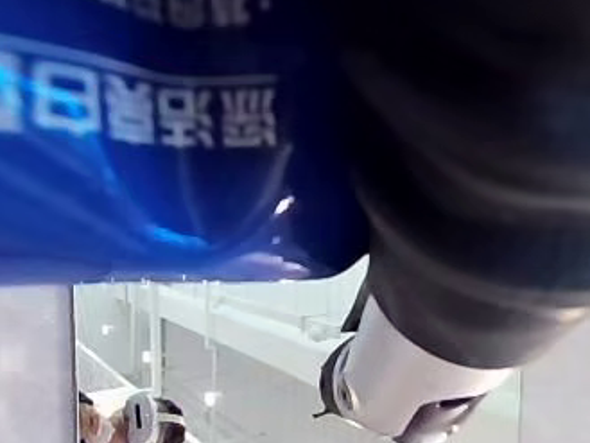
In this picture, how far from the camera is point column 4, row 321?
33.2 cm
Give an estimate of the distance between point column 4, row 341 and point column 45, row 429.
6.4 cm
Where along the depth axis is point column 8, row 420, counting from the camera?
33.3 cm
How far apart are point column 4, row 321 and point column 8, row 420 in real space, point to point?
6.1 cm
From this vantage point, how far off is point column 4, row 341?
33.3 cm
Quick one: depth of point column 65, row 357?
35.3 cm
